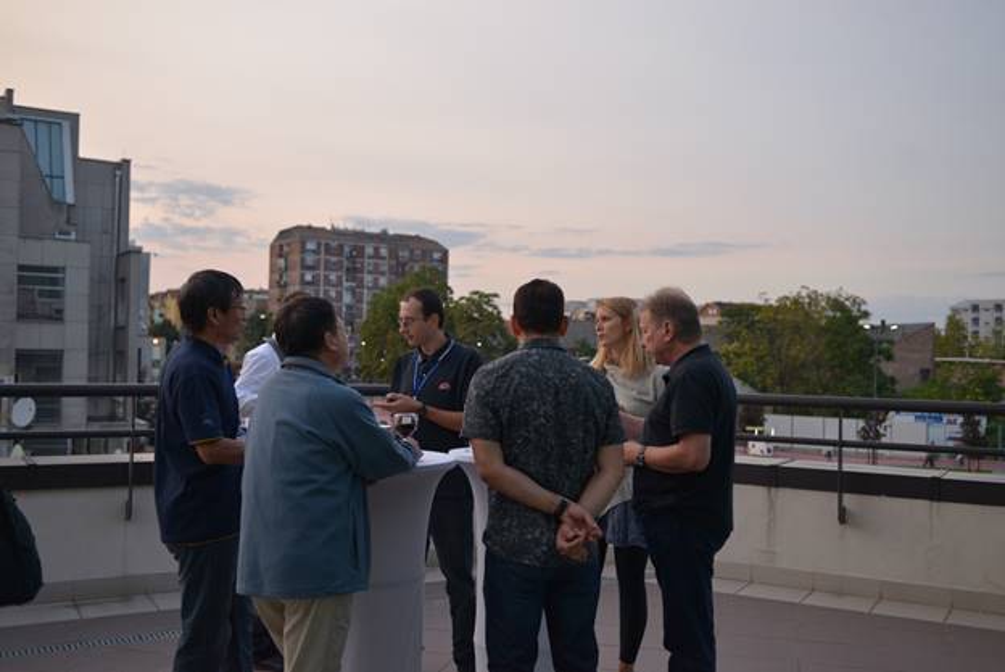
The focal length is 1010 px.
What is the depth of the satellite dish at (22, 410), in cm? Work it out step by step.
Edges: (23, 397), (23, 428)
Real span ≈ 29.4 cm
Span in the image = 428 − 397 = 31 px
Distance from the camera = focal length × real span ÷ span in the image = 1010 × 29.4 ÷ 31 = 957.9 cm
